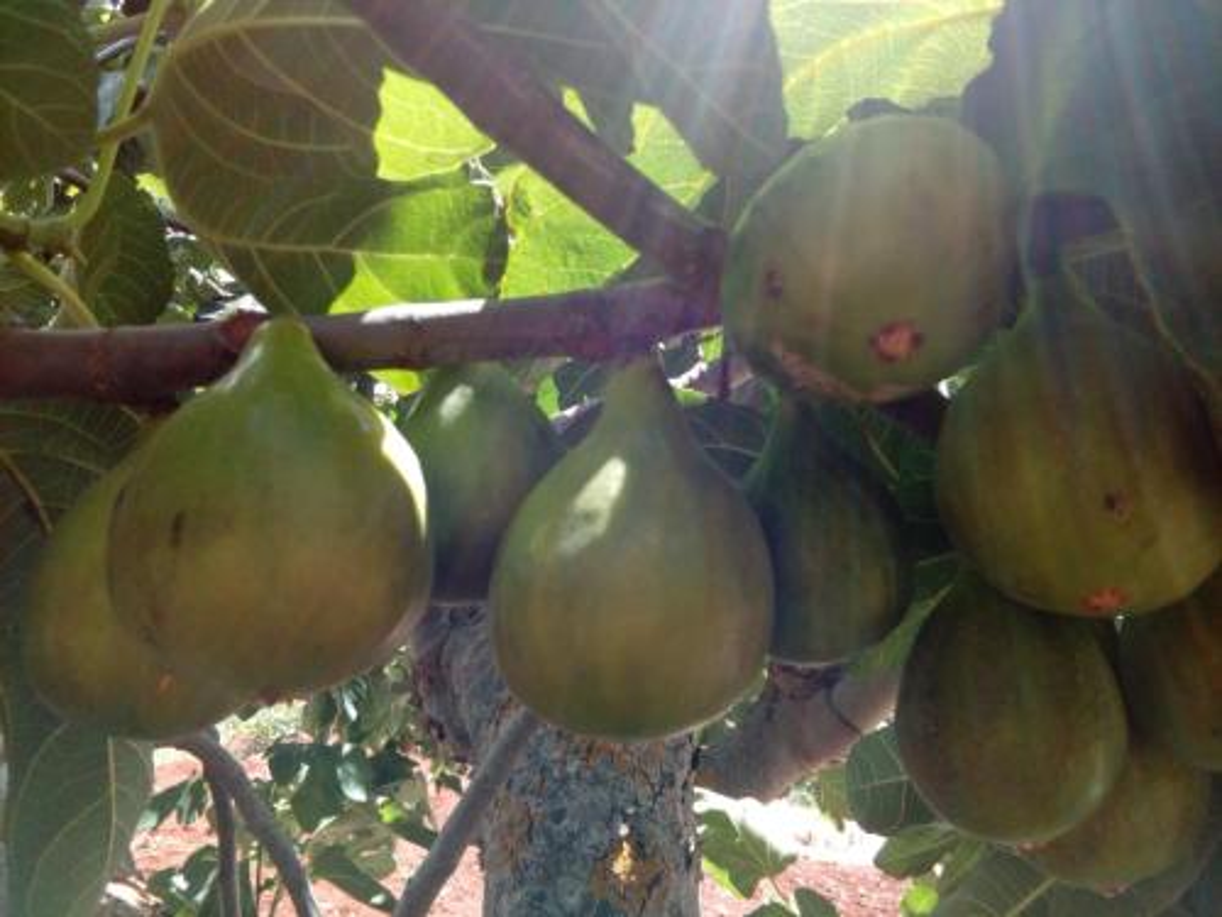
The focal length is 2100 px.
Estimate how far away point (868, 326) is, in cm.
33.3
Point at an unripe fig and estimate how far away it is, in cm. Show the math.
Pixel: (274, 529)
Edges: (255, 690), (299, 324)
Size in pixels = sqrt((299 - 255)**2 + (690 - 324)**2) = 369 px
Physical size ~ 6.1 cm
Distance from the camera = focal length * physical size / size in pixels = 2100 * 6.1 / 369 = 34.7 cm
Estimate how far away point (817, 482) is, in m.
0.395
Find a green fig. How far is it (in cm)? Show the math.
Pixel: (634, 575)
Edges: (619, 737), (653, 360)
Size in pixels = sqrt((653 - 619)**2 + (737 - 360)**2) = 379 px
Physical size ~ 6.4 cm
Distance from the camera = focal length * physical size / size in pixels = 2100 * 6.4 / 379 = 35.5 cm
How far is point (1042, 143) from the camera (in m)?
0.336
